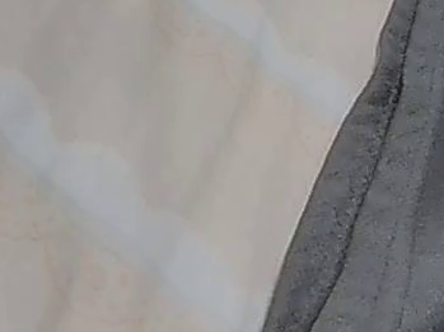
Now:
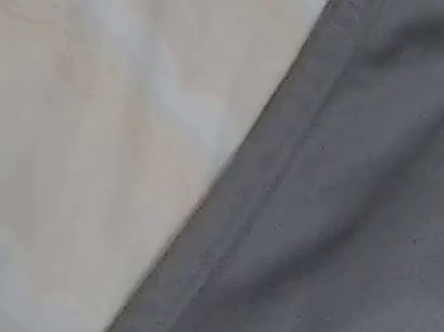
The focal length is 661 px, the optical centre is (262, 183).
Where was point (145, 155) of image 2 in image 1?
[174, 39]
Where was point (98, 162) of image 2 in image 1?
[123, 38]
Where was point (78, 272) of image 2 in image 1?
[101, 127]
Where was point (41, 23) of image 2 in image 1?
out of view
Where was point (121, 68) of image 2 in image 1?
out of view
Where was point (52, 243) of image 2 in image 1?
[74, 99]
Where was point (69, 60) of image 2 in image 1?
out of view
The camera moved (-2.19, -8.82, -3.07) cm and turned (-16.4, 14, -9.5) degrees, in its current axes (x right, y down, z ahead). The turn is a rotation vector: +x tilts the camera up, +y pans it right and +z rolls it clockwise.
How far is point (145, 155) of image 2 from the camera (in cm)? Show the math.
Same point in image 1: (174, 39)
Lens distortion: small
With the camera's turn undone = (174, 39) rotated by (16.4, -14, 9.5) degrees = (27, -228)
Parallax in y = -228 − 155 = -383 px
Pixels from centre = -228 − 183 = -411 px
Depth = (focal length × move down − pixels from centre × move ahead) / parallax = (661 × (-8.82) − (-411) × (-3.07)) / (-383) = (-5830.02 − 1261.77) / (-383) = -7091.79 / (-383) = 18.5 cm
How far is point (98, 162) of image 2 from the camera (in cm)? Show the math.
Same point in image 1: (123, 38)
Lens distortion: small
With the camera's turn undone = (123, 38) rotated by (16.4, -14, 9.5) degrees = (-39, -247)
Parallax in y = -247 − 162 = -409 px
Pixels from centre = -247 − 183 = -430 px
Depth = (focal length × move down − pixels from centre × move ahead) / parallax = (661 × (-8.82) − (-430) × (-3.07)) / (-409) = (-5830.02 − 1320.1) / (-409) = -7150.12 / (-409) = 17.5 cm
